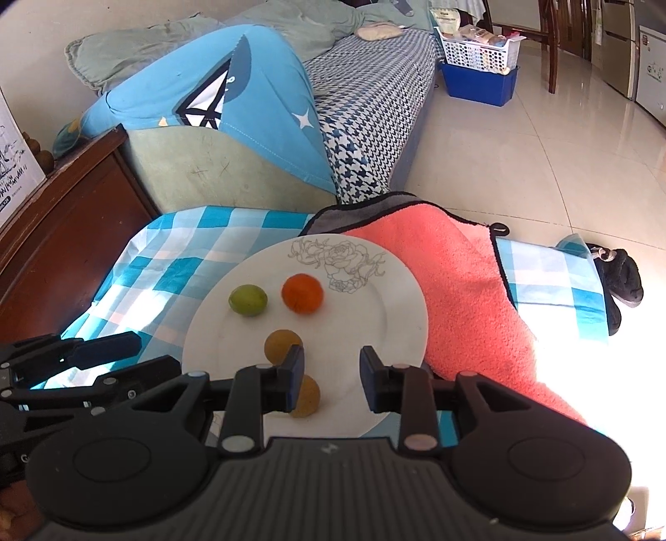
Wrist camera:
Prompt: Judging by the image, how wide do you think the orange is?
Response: approximately 0.036 m

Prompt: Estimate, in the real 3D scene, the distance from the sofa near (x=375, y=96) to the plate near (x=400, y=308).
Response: approximately 0.522 m

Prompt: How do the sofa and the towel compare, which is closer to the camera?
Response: the towel

